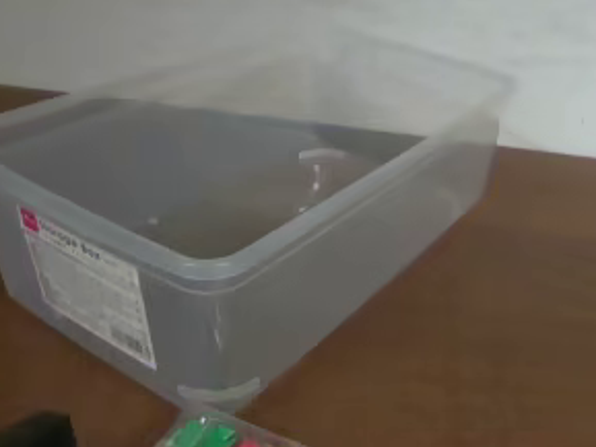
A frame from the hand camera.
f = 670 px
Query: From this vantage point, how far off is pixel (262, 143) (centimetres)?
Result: 56.4 centimetres.
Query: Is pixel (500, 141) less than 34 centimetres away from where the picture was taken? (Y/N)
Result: N.
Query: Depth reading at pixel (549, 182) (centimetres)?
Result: 54.7 centimetres.
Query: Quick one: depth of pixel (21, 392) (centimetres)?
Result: 34.0 centimetres.
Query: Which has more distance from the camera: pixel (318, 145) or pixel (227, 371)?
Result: Pixel (318, 145).
